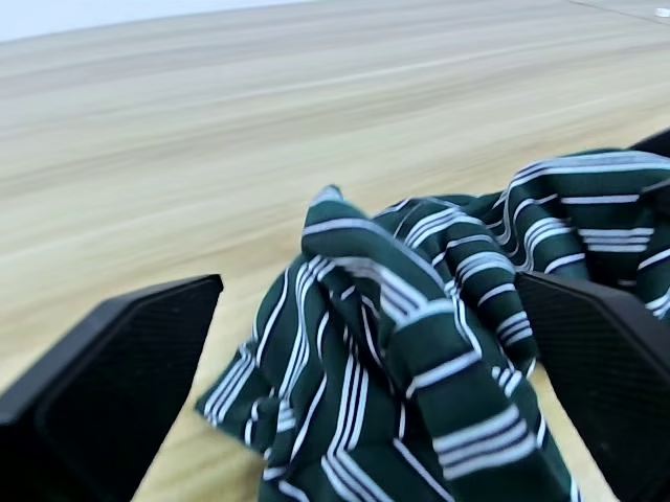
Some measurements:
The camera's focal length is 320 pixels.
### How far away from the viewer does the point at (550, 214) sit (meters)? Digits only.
0.156

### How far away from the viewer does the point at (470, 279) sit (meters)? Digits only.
0.150

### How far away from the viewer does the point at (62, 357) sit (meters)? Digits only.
0.053

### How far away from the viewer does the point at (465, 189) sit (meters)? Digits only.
0.242

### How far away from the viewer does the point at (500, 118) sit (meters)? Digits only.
0.313

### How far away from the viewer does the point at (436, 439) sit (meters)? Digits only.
0.093

